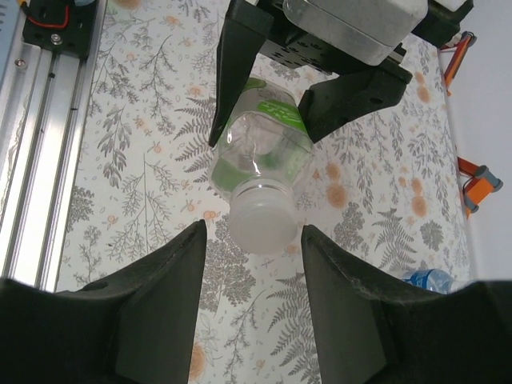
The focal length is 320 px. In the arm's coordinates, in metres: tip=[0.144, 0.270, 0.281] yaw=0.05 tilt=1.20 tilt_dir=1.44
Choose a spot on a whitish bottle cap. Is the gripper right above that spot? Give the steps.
Whitish bottle cap: at (263, 219)
Spot straight below the gripper: (253, 231)
Offset right in the image ≈ 0.001 m
Offset up in the image ≈ 0.004 m
Image right, in the arm's axes = (cos(yaw), sin(yaw)) = (cos(0.05), sin(0.05)) = (0.999, 0.050)
Image up, in the arm's axes = (-sin(yaw), cos(yaw)) = (-0.050, 0.999)
Move = offset right × image right + offset up × image up = 0.001 × (0.999, 0.050) + 0.004 × (-0.050, 0.999) = (0.001, 0.004) m
Target = tip + move = (0.144, 0.270) + (0.001, 0.004) = (0.145, 0.274) m
Distance to move = √(0.001² + 0.004²) = 0.004 m
Lined up (within 0.02 m)? 0.004 < 0.02, so yes
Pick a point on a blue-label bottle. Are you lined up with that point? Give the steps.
Blue-label bottle: at (428, 280)
Spot straight below the gripper: (253, 231)
Offset right in the image ≈ 0.318 m
Offset up in the image ≈ -0.020 m
Image right, in the arm's axes = (cos(yaw), sin(yaw)) = (cos(0.05), sin(0.05)) = (0.999, 0.050)
Image up, in the arm's axes = (-sin(yaw), cos(yaw)) = (-0.050, 0.999)
Move = offset right × image right + offset up × image up = 0.318 × (0.999, 0.050) + (-0.020) × (-0.050, 0.999) = (0.319, -0.004) m
Target = tip + move = (0.144, 0.270) + (0.319, -0.004) = (0.463, 0.266) m
Distance to move = √(0.319² + (-0.004)²) = 0.319 m
Lined up (within 0.02 m)? 0.319 ≥ 0.02, so no
